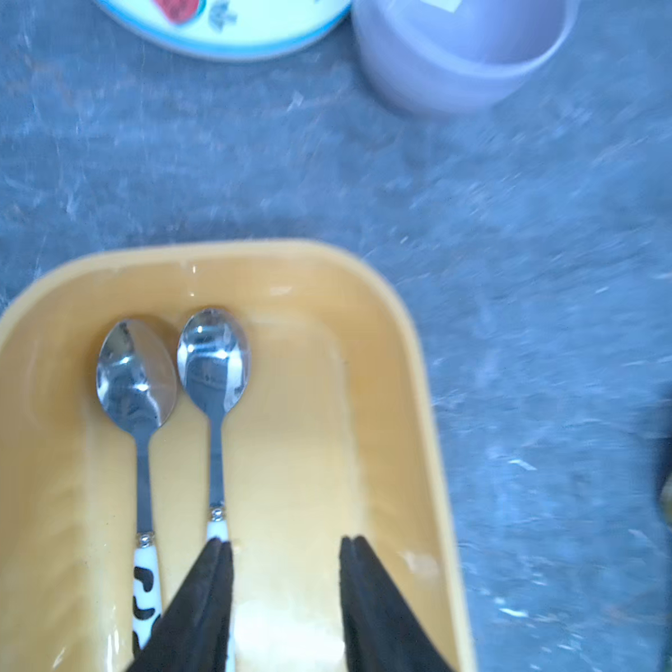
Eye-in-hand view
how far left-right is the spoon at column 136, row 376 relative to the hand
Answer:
7.1 centimetres to the left.
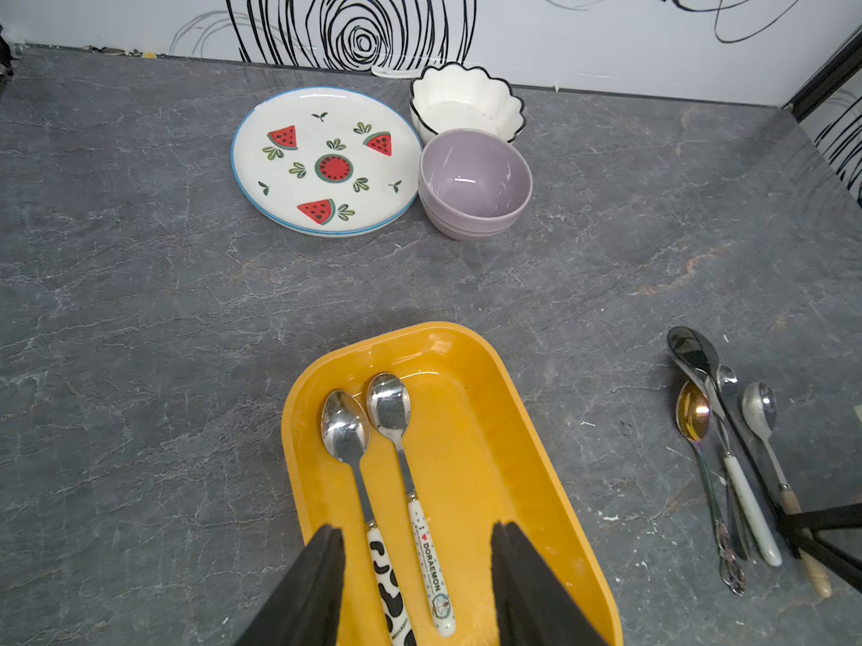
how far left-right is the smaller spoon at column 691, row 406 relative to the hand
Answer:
25.9 centimetres to the right.
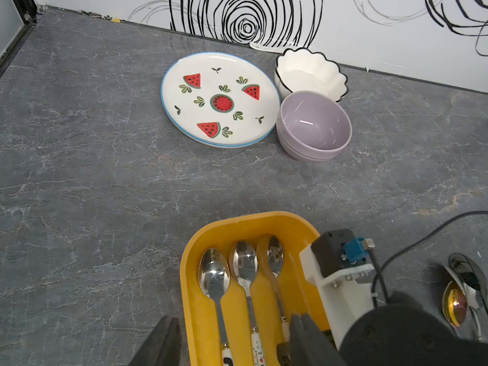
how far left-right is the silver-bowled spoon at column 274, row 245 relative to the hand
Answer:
5.2 centimetres to the right.
